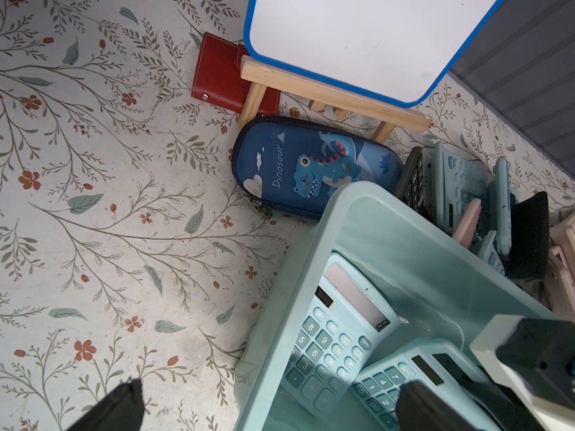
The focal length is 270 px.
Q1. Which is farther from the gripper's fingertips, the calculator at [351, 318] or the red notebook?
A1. red notebook

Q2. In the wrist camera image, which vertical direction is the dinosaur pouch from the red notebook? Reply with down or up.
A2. down

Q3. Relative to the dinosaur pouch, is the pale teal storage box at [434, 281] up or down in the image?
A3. down

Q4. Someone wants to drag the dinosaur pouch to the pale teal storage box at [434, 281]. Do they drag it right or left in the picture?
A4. right

